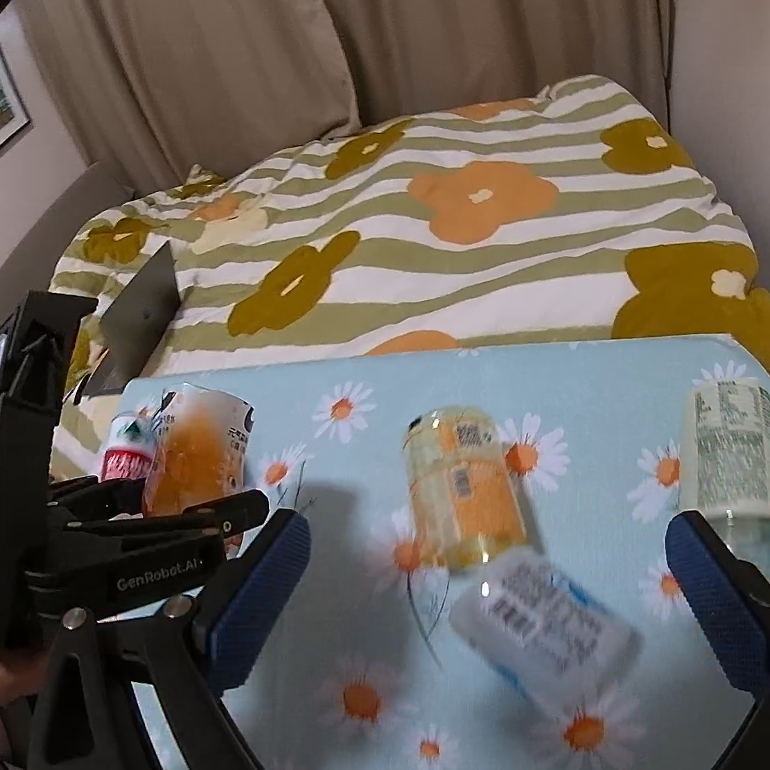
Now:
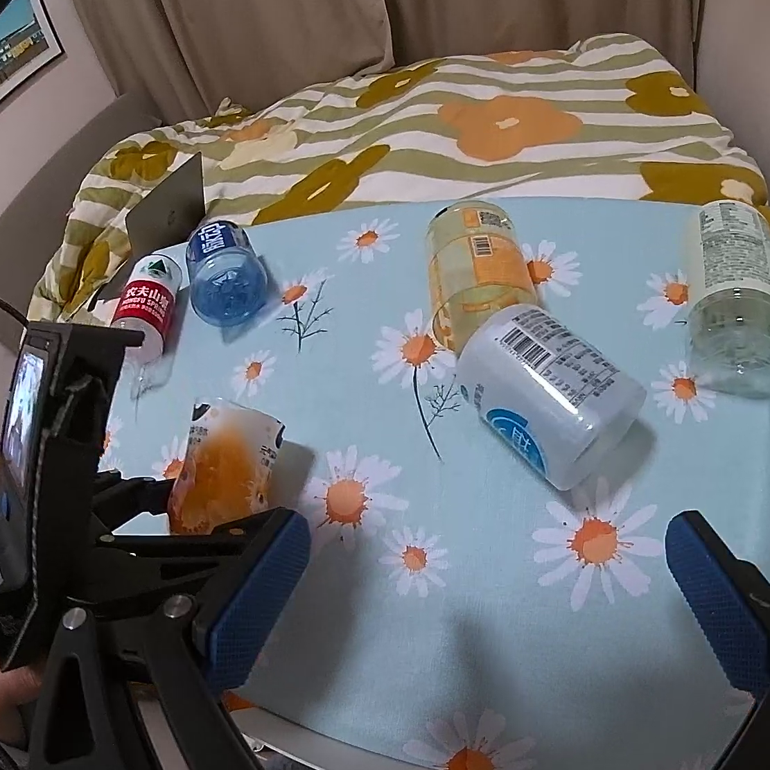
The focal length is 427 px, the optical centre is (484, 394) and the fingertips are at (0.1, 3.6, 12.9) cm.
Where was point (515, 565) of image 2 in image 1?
[516, 755]
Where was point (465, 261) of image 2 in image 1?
[446, 504]
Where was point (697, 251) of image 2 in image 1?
[691, 433]
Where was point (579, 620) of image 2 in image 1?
out of view
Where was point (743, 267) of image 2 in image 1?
[739, 483]
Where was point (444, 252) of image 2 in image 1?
[423, 484]
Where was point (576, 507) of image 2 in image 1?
[568, 710]
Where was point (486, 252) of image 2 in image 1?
[467, 492]
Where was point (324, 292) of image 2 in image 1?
[306, 475]
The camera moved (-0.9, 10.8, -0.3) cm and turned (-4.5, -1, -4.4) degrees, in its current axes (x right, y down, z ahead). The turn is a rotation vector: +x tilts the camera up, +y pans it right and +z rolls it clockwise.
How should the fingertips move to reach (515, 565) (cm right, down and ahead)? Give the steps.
In image 1: (516, 755)
Lens distortion: too large to triangulate
Depth by eye ~ 19.7 cm
Right of the camera ~ 1.5 cm
Down from the camera ~ 8.4 cm
Offset = (right, down, depth) - fingertips = (1.5, 8.4, 19.7) - (0.1, 3.6, 12.9) = (1.4, 4.8, 6.8) cm
Would the fingertips close on that exact spot? no
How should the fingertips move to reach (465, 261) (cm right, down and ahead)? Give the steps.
In image 1: (446, 504)
Lens distortion: small
Without the rotation = (446, 504) rotated by (4.5, 1, 4.4) degrees = (447, 466)
Shift in y = 466 - 261 = 205 px
Pixels from centre = 466 - 394 = 72 px
Depth = (focal length * move down - pixels from centre * move ahead) / shift = (427 * 10.8 - 72 * (-0.3)) / 205 = (4611.6 - (-21.6)) / 205 = 4633.2 / 205 = 22.6 cm
Right of the camera ~ -1.1 cm
Down from the camera ~ -7.3 cm
Offset = (right, down, depth) - fingertips = (-1.1, -7.3, 22.6) - (0.1, 3.6, 12.9) = (-1.2, -10.9, 9.7) cm
Would the fingertips close on that exact spot? no
